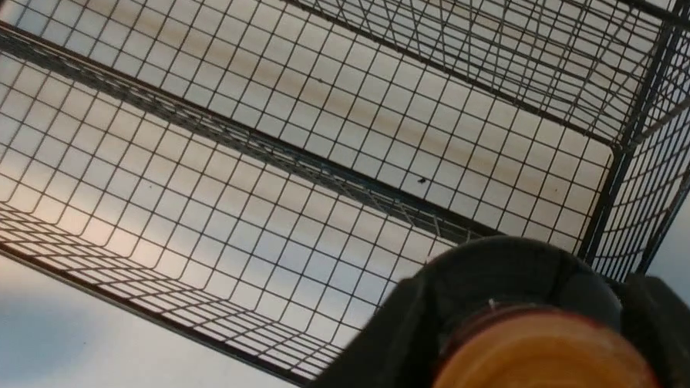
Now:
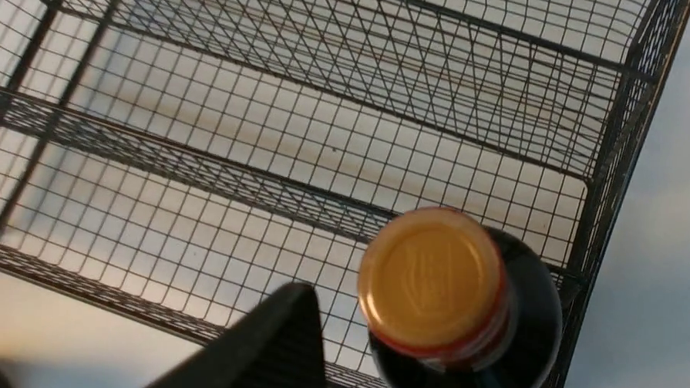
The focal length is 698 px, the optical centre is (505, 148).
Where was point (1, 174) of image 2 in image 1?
out of view
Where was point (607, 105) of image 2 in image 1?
[645, 60]
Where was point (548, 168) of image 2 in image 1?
[570, 128]
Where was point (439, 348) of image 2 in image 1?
out of view
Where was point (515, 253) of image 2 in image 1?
[565, 282]
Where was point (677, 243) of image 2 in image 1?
out of view
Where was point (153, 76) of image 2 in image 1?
out of view
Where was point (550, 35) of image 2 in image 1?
out of view
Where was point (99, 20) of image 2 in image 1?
out of view
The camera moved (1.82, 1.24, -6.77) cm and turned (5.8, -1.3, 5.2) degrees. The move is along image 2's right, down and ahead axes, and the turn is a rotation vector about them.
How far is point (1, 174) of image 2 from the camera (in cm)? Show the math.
In image 1: out of view, so can't triangulate
Depth by eye ≈ 45.6 cm
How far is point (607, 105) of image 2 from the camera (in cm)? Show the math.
In image 1: (645, 60)
Lens distortion: small
Without the rotation = (645, 60) rotated by (-5.8, 1.3, -5.2) degrees = (655, 118)
Shift in x = 655 - 607 = 48 px
Pixels from centre = 655 - 505 = 150 px
Depth = (focal length × move right - pixels from centre × move ahead) / shift = (698 × 1.82 - 150 × (-6.77)) / 48 = (1270.36 - (-1015.5)) / 48 = 2285.86 / 48 = 47.6 cm
